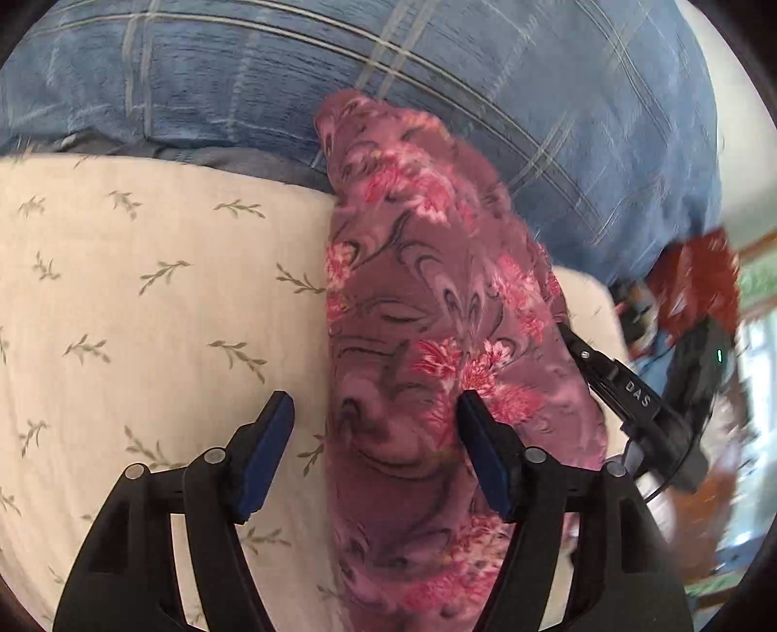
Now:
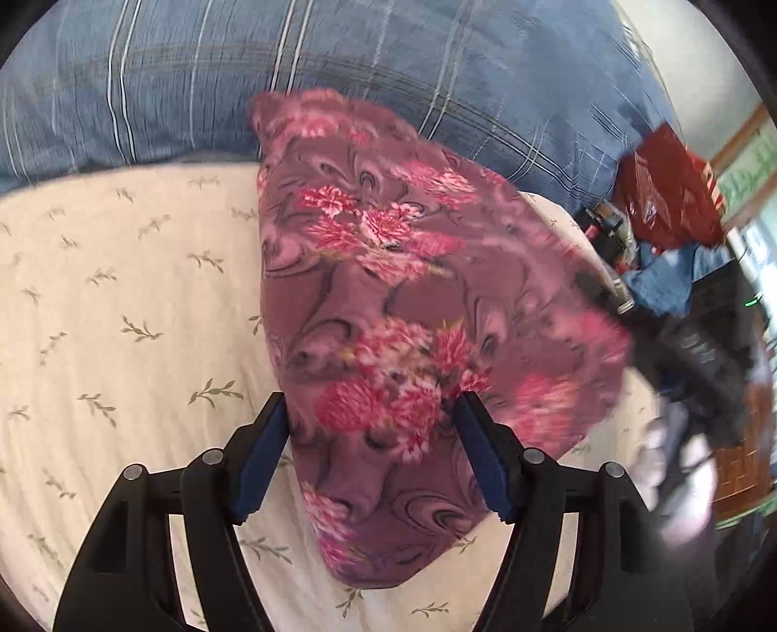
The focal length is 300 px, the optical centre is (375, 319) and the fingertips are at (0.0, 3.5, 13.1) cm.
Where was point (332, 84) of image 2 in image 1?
[435, 108]
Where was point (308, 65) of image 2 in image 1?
[412, 71]
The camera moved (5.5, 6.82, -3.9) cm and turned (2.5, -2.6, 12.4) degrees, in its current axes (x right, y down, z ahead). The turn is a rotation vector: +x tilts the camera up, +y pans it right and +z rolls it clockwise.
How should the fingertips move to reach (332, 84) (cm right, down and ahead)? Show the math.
In image 1: (435, 108)
Lens distortion: too large to triangulate
Depth ≈ 20.9 cm
Right of the camera ≈ -3.8 cm
Down from the camera ≈ -21.3 cm
From the fingertips = (right, down, depth) − fingertips = (-3.8, -21.3, 20.9) − (0.0, 3.5, 13.1) = (-3.8, -24.8, 7.8) cm
Is that point where the fingertips would close? no
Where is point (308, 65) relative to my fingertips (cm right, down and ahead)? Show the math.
In image 1: (412, 71)
Lens distortion: too large to triangulate
Depth ≈ 18.7 cm
Right of the camera ≈ -5.9 cm
Down from the camera ≈ -22.1 cm
From the fingertips = (right, down, depth) − fingertips = (-5.9, -22.1, 18.7) − (0.0, 3.5, 13.1) = (-5.9, -25.6, 5.6) cm
Is that point where the fingertips would close? no
